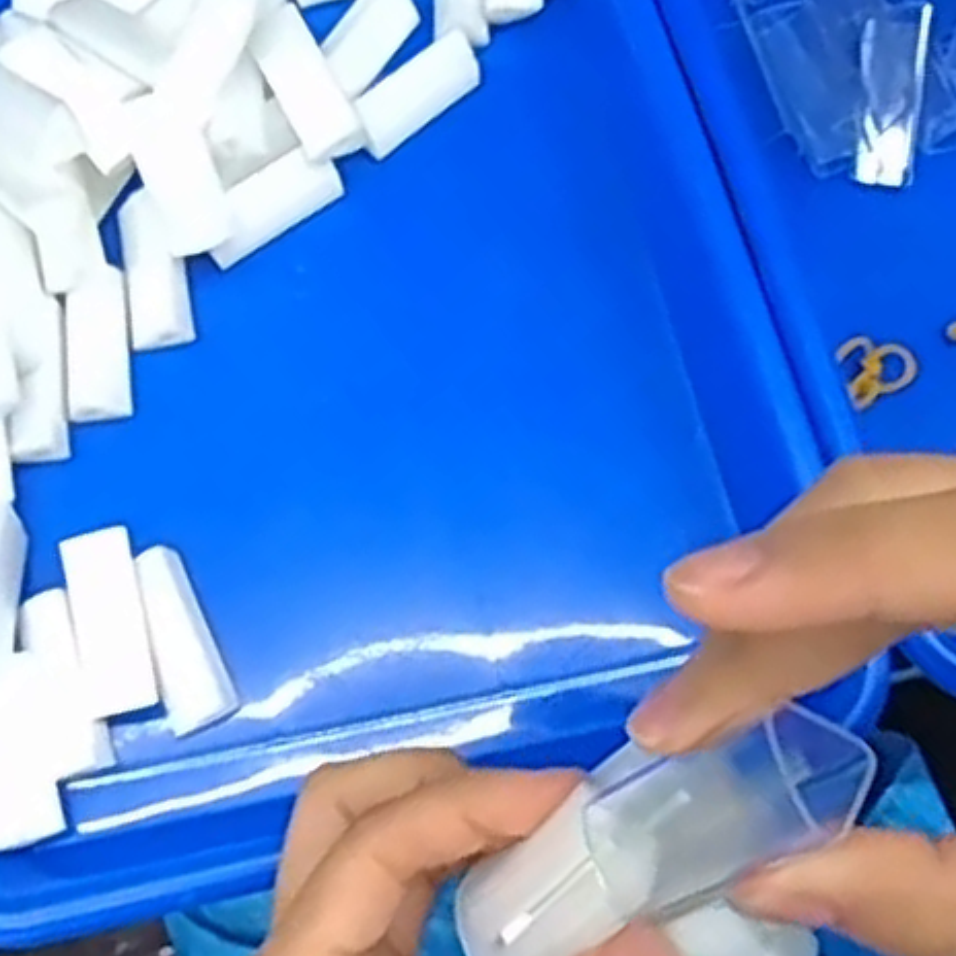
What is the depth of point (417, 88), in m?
0.394
